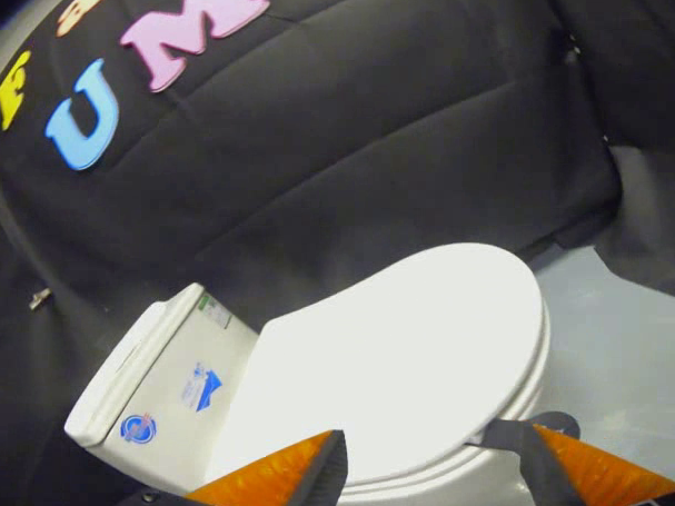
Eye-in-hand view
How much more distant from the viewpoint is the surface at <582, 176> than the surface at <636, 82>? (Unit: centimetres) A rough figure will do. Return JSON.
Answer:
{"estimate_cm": 30}
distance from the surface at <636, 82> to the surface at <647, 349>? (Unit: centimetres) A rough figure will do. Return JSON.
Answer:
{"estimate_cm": 66}
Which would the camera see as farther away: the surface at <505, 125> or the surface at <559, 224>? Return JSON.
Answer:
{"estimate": "surface at <559, 224>"}
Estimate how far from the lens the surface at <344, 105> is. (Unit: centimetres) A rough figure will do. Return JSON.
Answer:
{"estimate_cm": 78}
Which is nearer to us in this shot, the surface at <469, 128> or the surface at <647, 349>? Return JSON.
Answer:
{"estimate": "surface at <647, 349>"}
